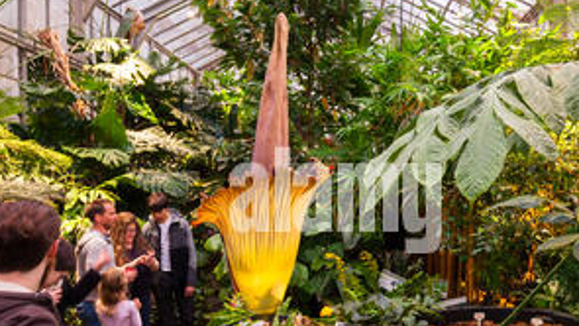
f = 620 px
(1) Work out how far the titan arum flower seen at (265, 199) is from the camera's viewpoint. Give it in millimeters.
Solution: 3301 millimeters
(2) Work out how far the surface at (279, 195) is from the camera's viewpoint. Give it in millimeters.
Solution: 3292 millimeters
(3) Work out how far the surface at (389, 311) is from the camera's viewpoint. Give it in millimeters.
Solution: 3553 millimeters
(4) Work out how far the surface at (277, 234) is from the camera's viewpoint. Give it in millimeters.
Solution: 3391 millimeters
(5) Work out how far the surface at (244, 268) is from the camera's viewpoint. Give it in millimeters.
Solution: 3491 millimeters
